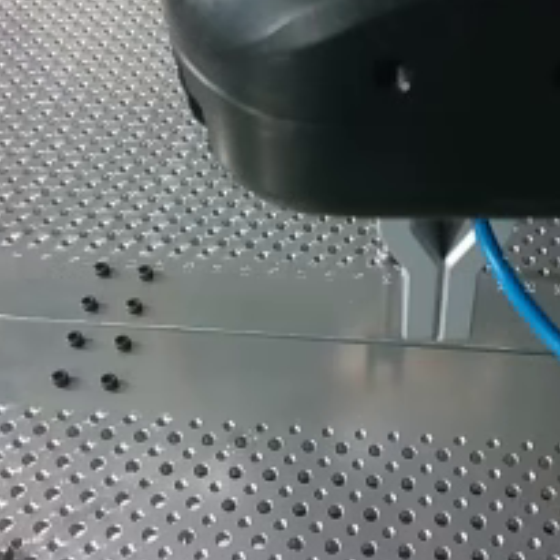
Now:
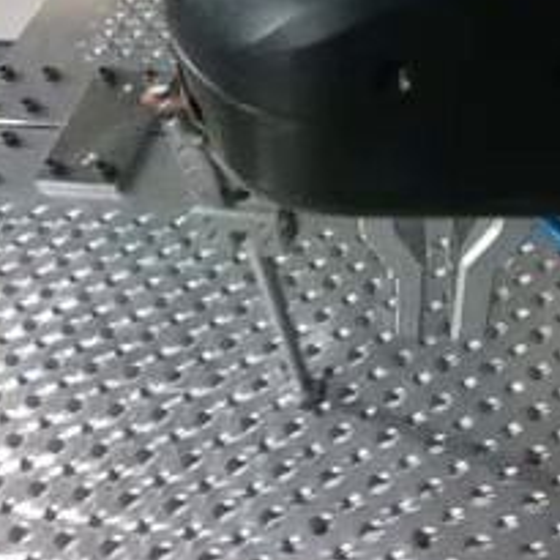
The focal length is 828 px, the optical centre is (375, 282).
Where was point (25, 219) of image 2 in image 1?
out of view
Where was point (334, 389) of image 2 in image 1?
[19, 559]
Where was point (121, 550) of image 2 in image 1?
out of view
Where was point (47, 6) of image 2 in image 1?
out of view
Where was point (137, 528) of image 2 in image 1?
out of view
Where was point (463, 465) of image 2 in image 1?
out of view
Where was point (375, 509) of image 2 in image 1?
out of view
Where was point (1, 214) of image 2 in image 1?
out of view
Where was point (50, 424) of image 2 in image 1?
out of view
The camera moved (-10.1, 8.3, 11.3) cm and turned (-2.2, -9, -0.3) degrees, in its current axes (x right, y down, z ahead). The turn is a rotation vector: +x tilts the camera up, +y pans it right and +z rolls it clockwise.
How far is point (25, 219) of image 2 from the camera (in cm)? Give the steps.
Same point in image 1: out of view, so can't triangulate
Estimated depth ~ 44.7 cm
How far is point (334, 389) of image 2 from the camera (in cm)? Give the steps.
Same point in image 1: (19, 559)
Lens distortion: small
Corrected for the turn = (19, 559) rotated by (2.2, 9, 0.3) degrees = (166, 509)
Disparity in x = 166 - 334 = -168 px
Pixels from centre = 166 - 375 = -209 px
Depth = (focal length * move right - pixels from centre * move ahead) / disparity = (828 * (-10.1) - (-209) * 11.3) / (-168) = (-8362.8 - (-2361.7)) / (-168) = -6001.1 / (-168) = 35.7 cm
